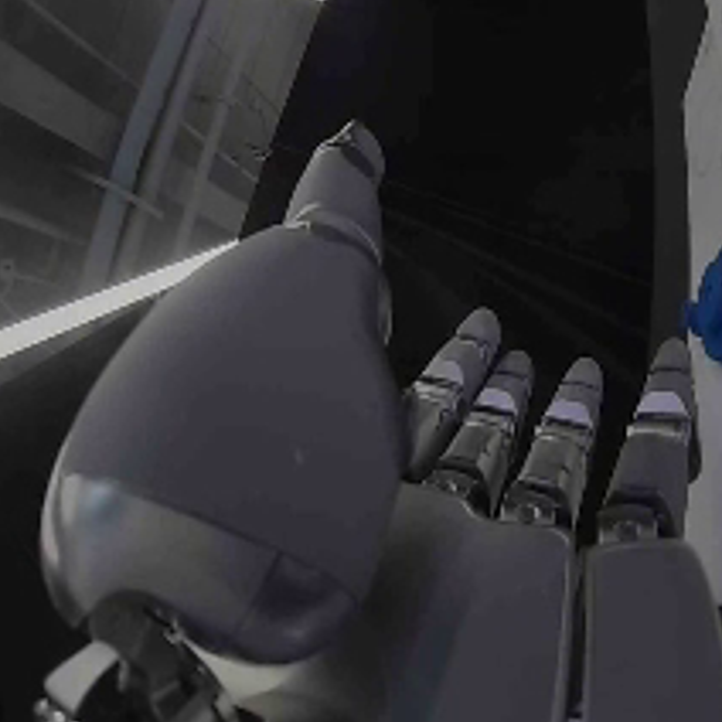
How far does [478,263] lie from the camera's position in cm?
114.9

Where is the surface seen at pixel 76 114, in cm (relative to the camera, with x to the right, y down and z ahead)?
(-159.4, -102.3, 209.3)

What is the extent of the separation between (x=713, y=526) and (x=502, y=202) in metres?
1.104

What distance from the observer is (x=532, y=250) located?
1.134 meters

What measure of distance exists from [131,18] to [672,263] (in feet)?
9.176

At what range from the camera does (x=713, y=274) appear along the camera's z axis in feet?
0.716

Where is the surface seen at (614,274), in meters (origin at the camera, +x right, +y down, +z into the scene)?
(0.628, -0.142, 1.047)

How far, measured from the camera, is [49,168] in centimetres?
208.4

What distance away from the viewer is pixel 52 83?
6.289ft

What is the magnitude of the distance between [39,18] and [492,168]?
2.293 metres

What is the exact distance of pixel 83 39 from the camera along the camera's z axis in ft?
6.408

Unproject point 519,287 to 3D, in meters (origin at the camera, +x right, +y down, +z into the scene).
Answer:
(0.385, -0.131, 1.091)

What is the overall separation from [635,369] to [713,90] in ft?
2.482

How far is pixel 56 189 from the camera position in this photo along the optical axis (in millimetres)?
2160

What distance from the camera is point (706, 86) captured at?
10.87 inches

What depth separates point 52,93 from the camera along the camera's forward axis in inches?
76.23
